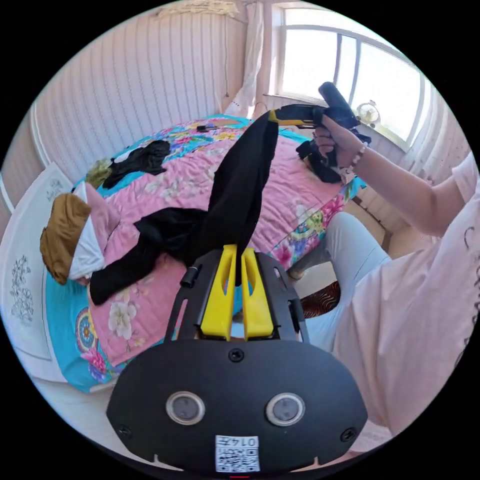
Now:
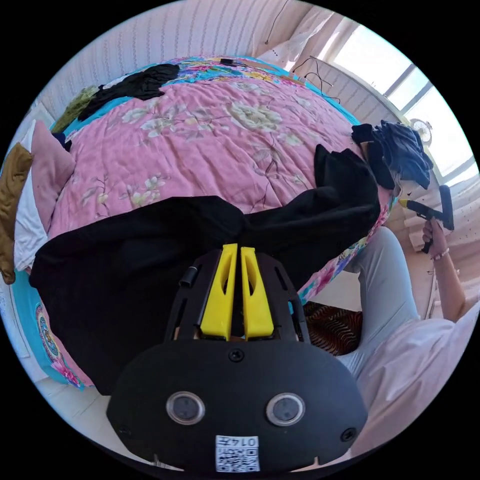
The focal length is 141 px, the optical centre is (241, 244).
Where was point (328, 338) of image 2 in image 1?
[313, 308]
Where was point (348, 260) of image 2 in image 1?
[306, 243]
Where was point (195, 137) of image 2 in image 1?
[191, 197]
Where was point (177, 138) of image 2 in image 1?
[182, 199]
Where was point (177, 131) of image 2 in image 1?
[181, 195]
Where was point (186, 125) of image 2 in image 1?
[185, 191]
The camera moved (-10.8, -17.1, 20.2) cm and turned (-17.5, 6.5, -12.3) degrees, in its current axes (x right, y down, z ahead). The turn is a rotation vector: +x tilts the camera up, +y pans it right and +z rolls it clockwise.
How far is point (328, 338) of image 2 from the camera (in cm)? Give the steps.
Match in image 1: (313, 308)
Lens distortion: too large to triangulate
Depth by eye ≈ 34.6 cm
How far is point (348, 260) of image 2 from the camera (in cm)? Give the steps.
Match in image 1: (306, 243)
Lens distortion: too large to triangulate
Depth by eye ≈ 36.3 cm
